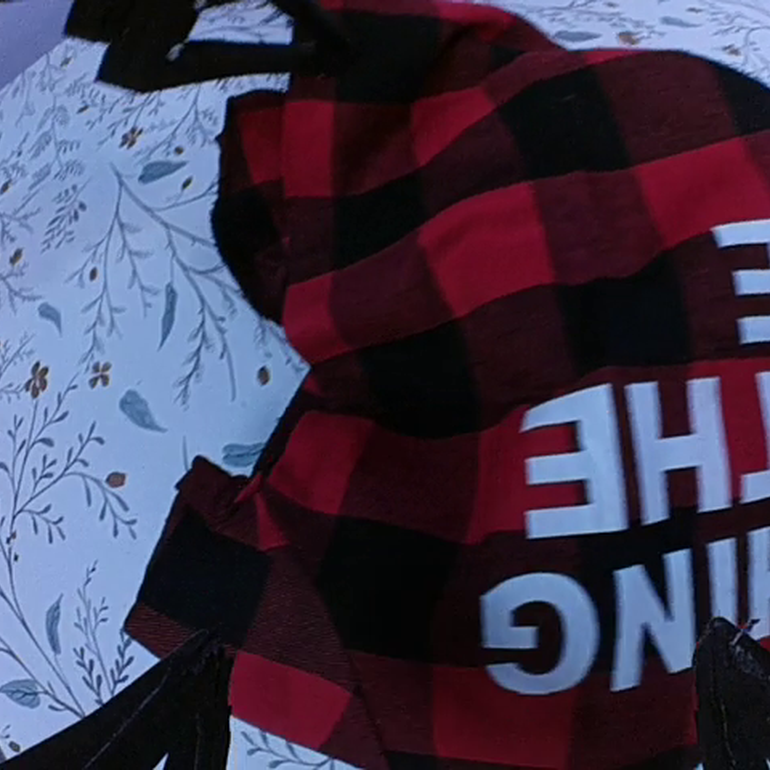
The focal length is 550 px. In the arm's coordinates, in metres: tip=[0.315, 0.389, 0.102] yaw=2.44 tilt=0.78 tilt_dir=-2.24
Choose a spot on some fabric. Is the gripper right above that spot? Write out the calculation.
Fabric: at (578, 432)
Spot straight below the gripper: (467, 638)
Error right in the image ≈ 0.029 m
Error up in the image ≈ 0.051 m
Image right, in the arm's axes = (cos(yaw), sin(yaw)) = (cos(2.44), sin(2.44)) = (-0.764, 0.645)
Image up, in the arm's axes = (-sin(yaw), cos(yaw)) = (-0.645, -0.764)
Move = error right * image right + error up * image up = 0.029 * (-0.764, 0.645) + 0.051 * (-0.645, -0.764) = (-0.055, -0.020) m
Target = tip + move = (0.315, 0.389) + (-0.055, -0.020) = (0.260, 0.369) m
Length of the move = sqrt((-0.055)^2 + (-0.020)^2) = 0.059 m
Lined up (within 0.02 m)? 0.059 >= 0.02, so no
